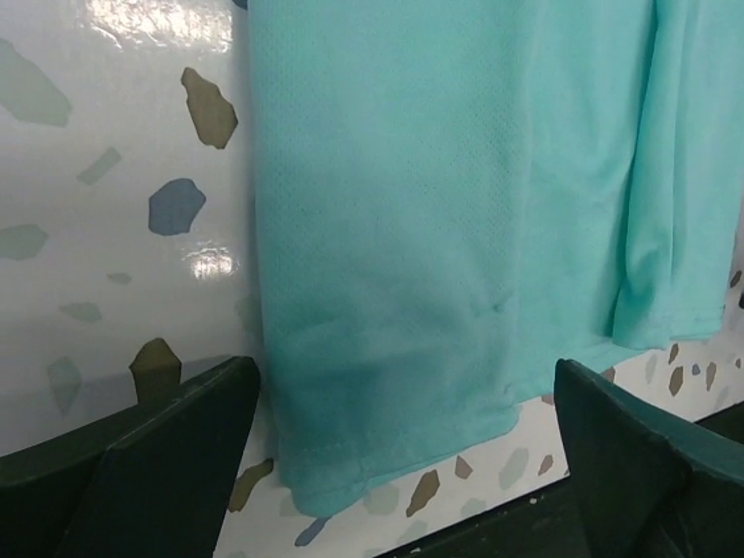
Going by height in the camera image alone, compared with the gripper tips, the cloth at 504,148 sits higher.
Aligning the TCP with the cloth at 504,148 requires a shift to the right.
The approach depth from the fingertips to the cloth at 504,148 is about 7.8 centimetres.
